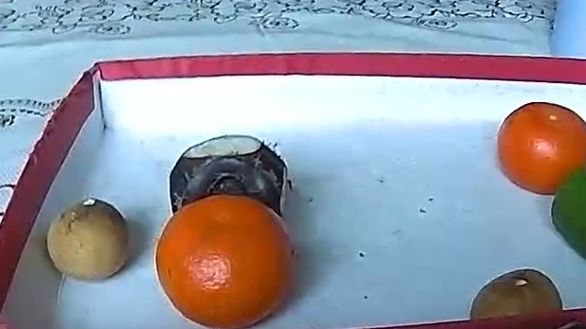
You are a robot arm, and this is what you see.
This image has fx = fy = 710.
If the big orange at pixel (x=222, y=252) and the small tan fruit at pixel (x=86, y=240) were packed in a box in reverse order from how the photo shows them, which side would the big orange at pixel (x=222, y=252) be on, left or right? Answer: left
In a frame centered on the big orange at pixel (x=222, y=252) with image x pointing right, is the x coordinate of the small tan fruit at pixel (x=86, y=240) negative or positive? Answer: negative
